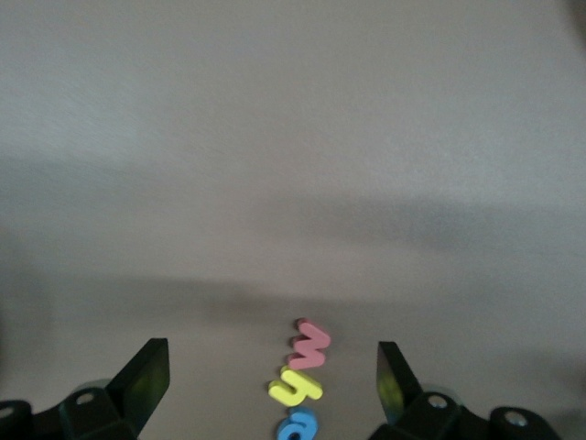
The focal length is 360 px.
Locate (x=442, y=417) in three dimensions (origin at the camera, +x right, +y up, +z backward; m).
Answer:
(0.041, -0.054, -0.098)

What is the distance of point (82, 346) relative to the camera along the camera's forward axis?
239 millimetres

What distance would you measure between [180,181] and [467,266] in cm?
21.0

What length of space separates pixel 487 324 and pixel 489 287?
29 mm

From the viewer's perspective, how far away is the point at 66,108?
0.713ft

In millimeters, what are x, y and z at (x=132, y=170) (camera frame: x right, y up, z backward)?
(-105, 34, -226)

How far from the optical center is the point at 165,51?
0.717 ft

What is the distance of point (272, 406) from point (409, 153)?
0.206m

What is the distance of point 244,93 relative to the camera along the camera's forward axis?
0.742 feet

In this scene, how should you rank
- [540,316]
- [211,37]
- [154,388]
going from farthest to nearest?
[540,316] → [211,37] → [154,388]

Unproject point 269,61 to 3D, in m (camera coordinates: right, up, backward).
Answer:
(-0.017, 0.103, -0.225)

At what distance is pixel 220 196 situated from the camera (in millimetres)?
234

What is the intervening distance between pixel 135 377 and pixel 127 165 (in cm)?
14.7

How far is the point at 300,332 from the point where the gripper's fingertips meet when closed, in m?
0.090

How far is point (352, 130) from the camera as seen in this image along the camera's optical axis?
0.236m

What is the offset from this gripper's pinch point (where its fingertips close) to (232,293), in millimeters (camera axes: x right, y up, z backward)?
(-33, 14, -79)

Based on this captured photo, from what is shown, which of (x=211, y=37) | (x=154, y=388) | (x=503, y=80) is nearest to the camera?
(x=154, y=388)

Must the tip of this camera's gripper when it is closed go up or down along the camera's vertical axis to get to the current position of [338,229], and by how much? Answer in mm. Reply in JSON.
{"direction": "up", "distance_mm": 58}

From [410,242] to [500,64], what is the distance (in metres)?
0.135

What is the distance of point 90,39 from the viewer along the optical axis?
0.700ft

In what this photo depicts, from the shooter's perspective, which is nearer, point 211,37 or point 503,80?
point 211,37

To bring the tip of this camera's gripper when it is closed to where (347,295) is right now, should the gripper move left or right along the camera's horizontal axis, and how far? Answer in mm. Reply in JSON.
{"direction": "right", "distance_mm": 47}

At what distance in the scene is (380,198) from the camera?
0.244m

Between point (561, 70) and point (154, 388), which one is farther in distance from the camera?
point (561, 70)

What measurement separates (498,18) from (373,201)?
14.7cm

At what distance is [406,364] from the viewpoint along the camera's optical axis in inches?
5.05
